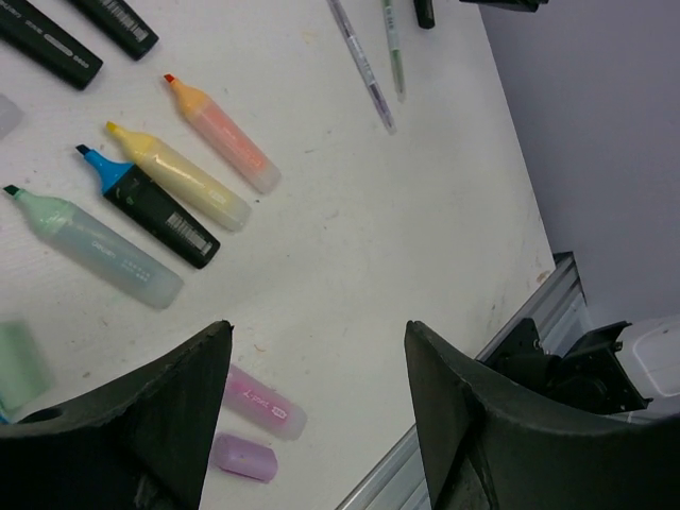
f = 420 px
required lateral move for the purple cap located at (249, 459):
left
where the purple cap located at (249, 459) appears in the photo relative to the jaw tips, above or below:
below
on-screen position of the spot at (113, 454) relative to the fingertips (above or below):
below
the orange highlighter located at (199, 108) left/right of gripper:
left
